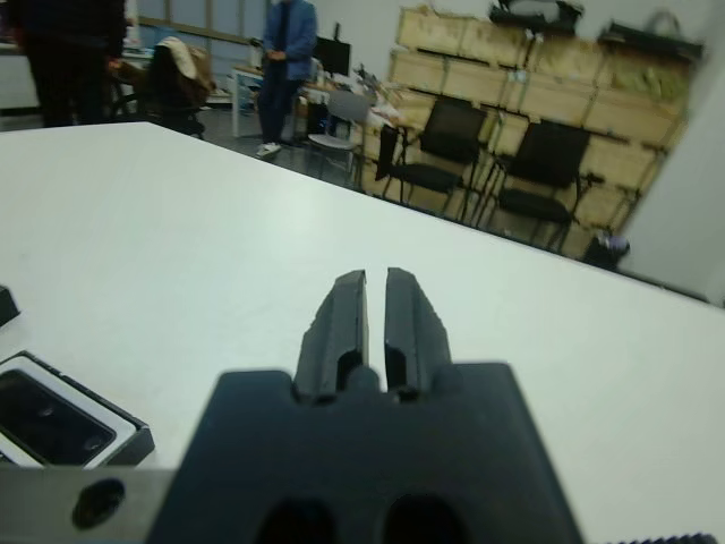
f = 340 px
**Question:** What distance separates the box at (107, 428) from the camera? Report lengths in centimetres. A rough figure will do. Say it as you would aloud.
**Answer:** eighteen centimetres

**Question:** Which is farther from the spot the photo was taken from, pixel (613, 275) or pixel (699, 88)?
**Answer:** pixel (699, 88)

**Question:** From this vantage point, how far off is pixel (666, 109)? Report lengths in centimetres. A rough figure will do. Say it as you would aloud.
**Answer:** two hundred eleven centimetres

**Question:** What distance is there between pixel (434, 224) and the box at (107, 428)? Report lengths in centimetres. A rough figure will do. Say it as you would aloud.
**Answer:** fifty-one centimetres

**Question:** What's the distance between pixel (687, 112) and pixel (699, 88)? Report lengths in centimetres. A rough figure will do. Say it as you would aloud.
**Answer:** sixteen centimetres

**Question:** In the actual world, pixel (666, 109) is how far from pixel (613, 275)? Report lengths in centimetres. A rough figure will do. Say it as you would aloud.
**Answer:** two hundred forty-six centimetres

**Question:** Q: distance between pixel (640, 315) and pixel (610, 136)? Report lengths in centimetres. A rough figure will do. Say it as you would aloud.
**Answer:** two hundred fifty centimetres

